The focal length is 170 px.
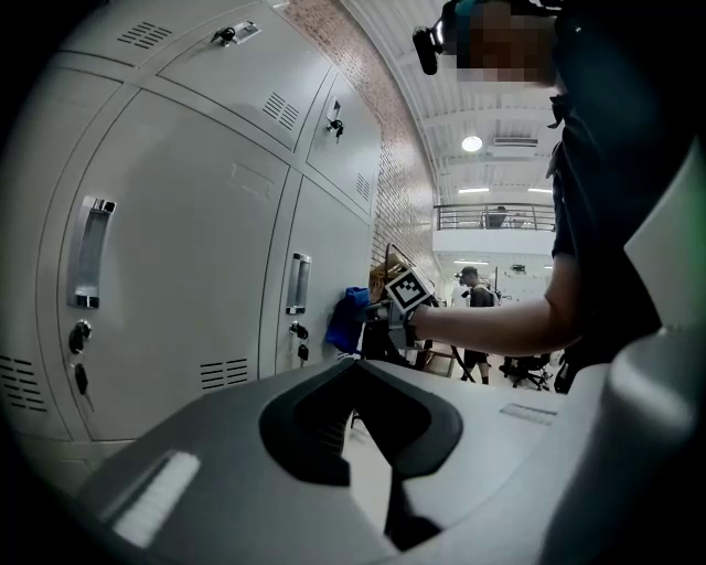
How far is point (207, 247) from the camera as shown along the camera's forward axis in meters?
0.159

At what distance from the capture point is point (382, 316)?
344 millimetres

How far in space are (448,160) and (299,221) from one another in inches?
217.67

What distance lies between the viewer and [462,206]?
4.451m

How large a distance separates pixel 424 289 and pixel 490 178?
5847 mm

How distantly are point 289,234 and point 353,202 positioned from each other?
0.234 meters

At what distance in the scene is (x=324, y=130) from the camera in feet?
0.999

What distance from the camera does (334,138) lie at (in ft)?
1.097

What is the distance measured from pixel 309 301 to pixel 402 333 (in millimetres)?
198

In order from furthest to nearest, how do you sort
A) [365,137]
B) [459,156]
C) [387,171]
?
[459,156] > [387,171] > [365,137]

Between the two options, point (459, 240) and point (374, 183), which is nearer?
point (374, 183)

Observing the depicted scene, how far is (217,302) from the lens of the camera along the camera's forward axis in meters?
0.173

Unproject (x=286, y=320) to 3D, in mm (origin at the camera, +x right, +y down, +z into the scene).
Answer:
(-112, 65, 262)

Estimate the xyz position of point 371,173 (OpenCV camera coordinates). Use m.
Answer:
(0.060, -0.364, 0.504)

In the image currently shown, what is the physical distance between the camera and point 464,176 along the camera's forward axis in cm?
388.4

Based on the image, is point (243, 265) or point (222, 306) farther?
point (243, 265)

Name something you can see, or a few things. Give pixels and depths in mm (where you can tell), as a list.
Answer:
- cloth (348,320): 384 mm
- person (477,297)

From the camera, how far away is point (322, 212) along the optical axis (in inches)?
12.68
